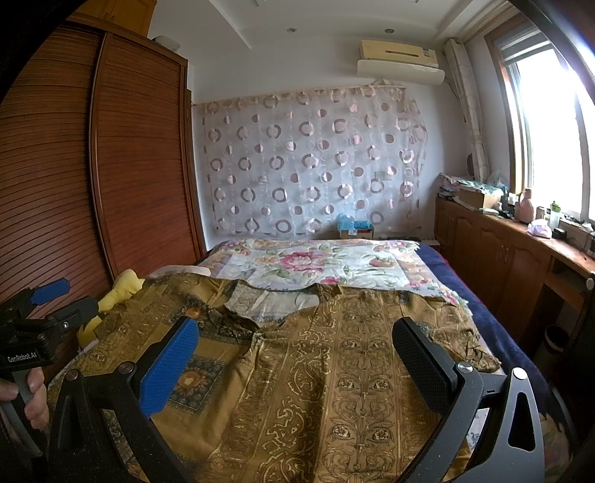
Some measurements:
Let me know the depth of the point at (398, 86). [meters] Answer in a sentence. From the lens, the point at (398, 86) is about 1.593 m away.
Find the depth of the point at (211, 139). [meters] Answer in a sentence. The distance between the lens and the point at (211, 139) is 2.020 m.
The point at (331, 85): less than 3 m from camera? yes
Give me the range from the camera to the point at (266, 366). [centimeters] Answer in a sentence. The camera is separated from the point at (266, 366) by 27.8 cm.
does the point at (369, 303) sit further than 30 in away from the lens no
